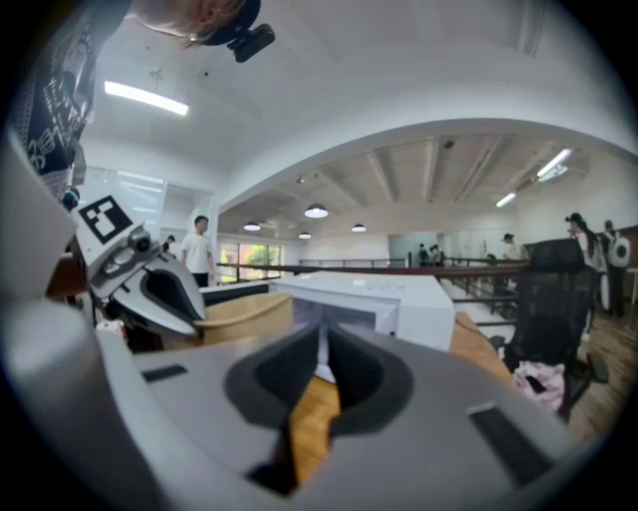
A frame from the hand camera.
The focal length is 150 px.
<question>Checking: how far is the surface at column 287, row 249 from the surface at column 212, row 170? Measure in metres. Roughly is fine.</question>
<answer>It's about 4.2 m.</answer>
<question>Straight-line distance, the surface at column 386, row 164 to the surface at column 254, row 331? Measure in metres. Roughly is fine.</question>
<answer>4.5 m</answer>
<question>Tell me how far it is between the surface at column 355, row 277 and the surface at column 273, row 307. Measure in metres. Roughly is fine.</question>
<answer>Approximately 0.3 m.</answer>
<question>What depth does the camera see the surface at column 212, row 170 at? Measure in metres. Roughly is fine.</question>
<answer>Depth: 2.4 m.</answer>
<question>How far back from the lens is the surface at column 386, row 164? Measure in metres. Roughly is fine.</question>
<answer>Depth: 3.5 m.</answer>
